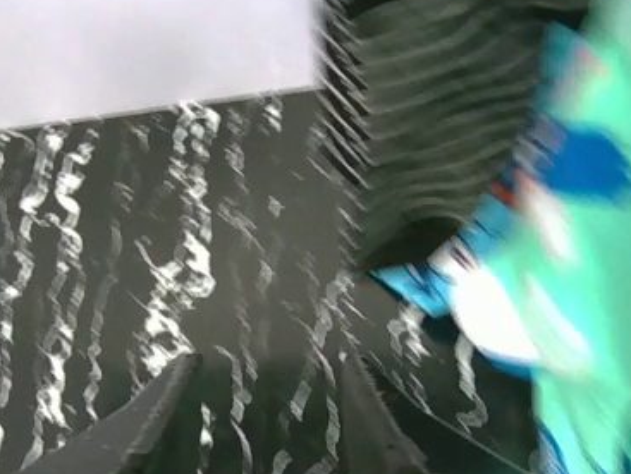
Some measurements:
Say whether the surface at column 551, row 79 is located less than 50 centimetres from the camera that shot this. Yes.
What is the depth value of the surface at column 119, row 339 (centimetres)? Approximately 59.1 centimetres.
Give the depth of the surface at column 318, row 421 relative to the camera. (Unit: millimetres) Approximately 525 millimetres.
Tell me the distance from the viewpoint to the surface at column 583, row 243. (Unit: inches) Approximately 8.6 inches.
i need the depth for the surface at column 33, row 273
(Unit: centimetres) Approximately 64.2 centimetres.
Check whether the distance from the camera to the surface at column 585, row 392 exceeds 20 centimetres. Yes.
